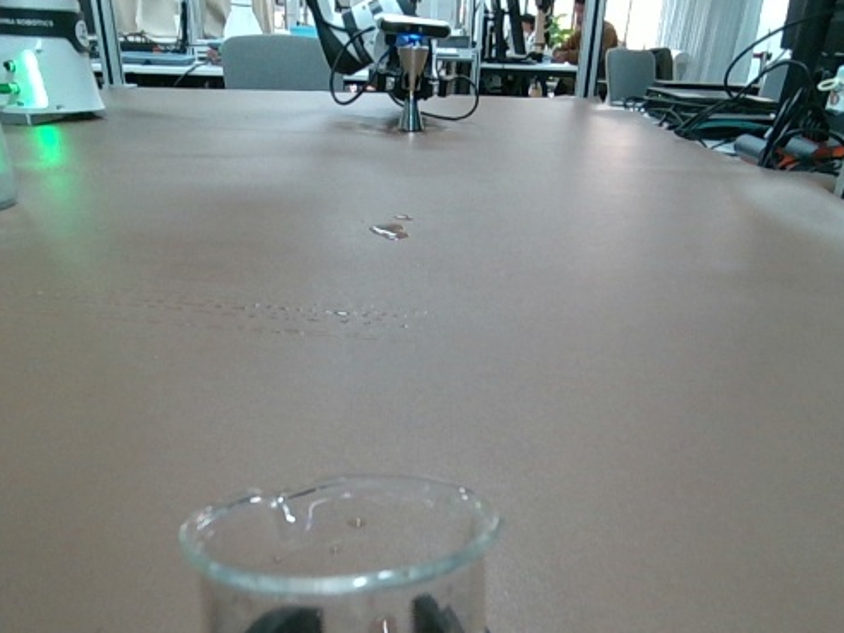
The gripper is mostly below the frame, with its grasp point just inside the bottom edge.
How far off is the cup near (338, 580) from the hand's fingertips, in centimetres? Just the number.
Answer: 5.5
